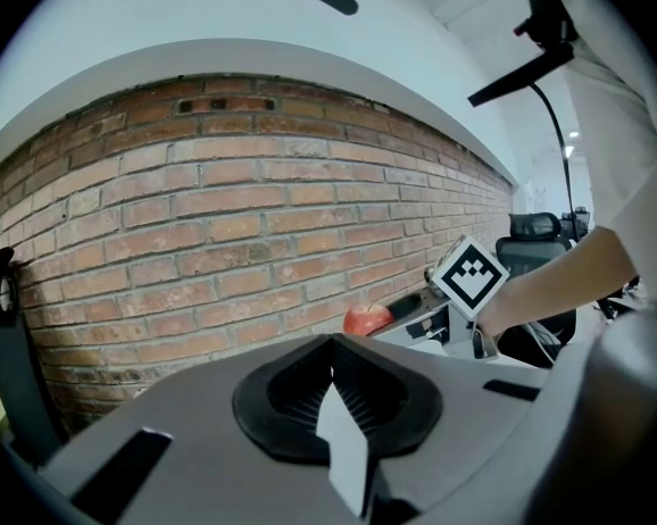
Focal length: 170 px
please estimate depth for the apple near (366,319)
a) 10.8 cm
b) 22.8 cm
b)

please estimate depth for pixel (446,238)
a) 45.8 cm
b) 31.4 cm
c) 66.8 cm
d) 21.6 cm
c)

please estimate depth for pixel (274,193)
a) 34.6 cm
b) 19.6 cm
a)

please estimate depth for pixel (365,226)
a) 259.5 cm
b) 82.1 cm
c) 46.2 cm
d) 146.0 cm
c)

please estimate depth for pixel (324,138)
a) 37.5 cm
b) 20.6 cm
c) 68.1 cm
a)

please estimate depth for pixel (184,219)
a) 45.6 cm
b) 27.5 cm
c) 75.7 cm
b)

